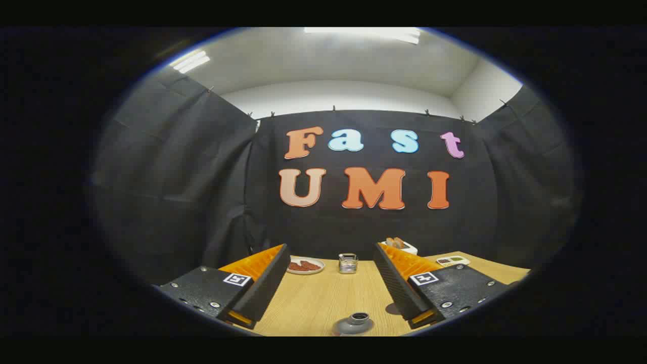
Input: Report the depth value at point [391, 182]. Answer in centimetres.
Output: The depth of point [391, 182] is 79.7 centimetres.
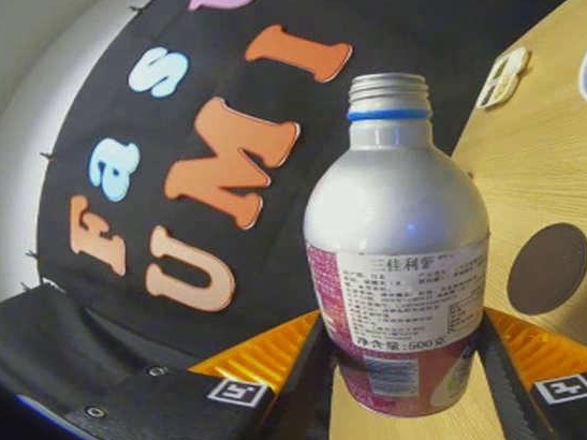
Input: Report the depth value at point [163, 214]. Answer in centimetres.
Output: The depth of point [163, 214] is 82.3 centimetres.
